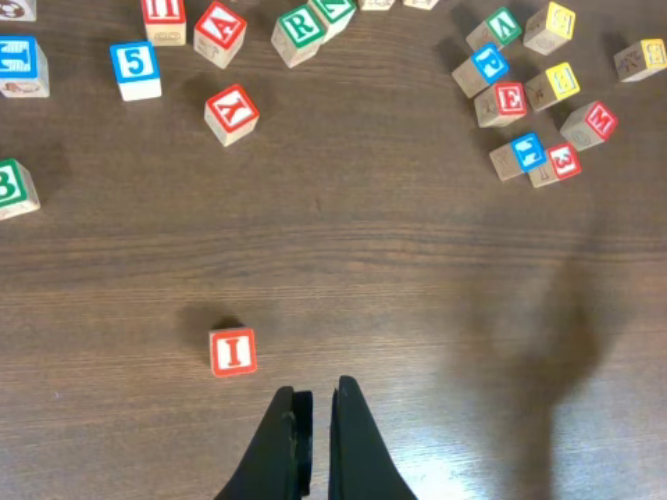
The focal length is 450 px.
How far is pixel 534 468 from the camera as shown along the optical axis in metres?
0.420

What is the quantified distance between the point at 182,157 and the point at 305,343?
179mm

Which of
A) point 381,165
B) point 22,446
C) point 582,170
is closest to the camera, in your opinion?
point 22,446

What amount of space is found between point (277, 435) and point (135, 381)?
0.294 metres

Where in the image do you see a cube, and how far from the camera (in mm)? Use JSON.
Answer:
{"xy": [223, 24], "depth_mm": 342}

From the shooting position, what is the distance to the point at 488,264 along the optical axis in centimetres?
42.8

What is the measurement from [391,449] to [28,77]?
0.394 m

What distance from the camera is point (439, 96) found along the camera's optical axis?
1.416 feet

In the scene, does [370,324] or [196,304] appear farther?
[370,324]

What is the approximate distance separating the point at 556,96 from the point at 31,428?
0.518 metres

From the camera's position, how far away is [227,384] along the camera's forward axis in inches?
13.54

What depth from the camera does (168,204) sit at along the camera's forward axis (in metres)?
0.345

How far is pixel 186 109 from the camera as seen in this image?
14.05 inches

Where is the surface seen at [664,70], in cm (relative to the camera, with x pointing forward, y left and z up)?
(52.8, -37.2, 20.3)

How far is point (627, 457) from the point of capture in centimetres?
45.4

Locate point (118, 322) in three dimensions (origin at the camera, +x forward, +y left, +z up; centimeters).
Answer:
(32.4, 15.9, -5.4)

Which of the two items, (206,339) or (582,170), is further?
(582,170)

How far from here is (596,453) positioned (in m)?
0.444
